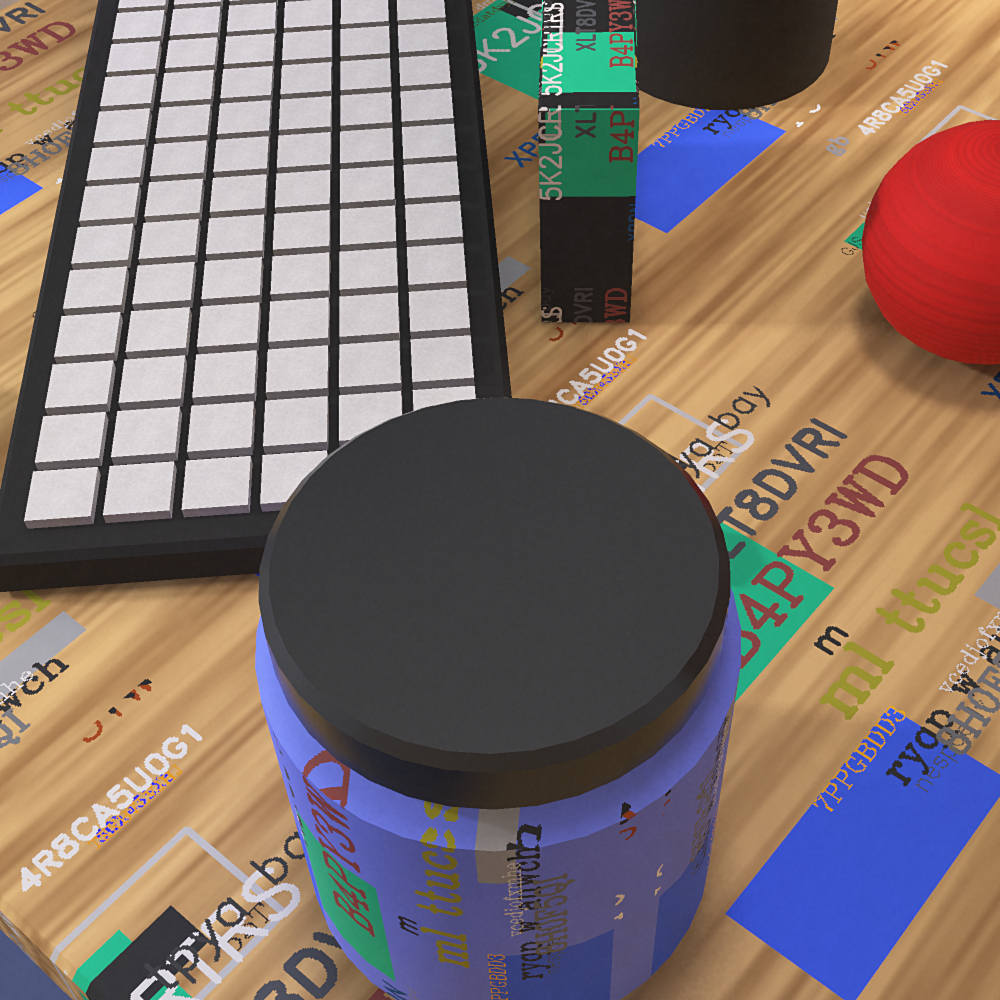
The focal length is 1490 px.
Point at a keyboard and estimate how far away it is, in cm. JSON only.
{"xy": [246, 276], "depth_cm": 41.5}
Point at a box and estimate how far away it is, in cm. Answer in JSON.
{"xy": [587, 158], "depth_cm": 37.9}
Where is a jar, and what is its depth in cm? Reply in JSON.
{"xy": [501, 698], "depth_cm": 22.5}
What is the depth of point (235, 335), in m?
0.400
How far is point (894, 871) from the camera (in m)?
0.312
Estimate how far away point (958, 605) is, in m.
0.355
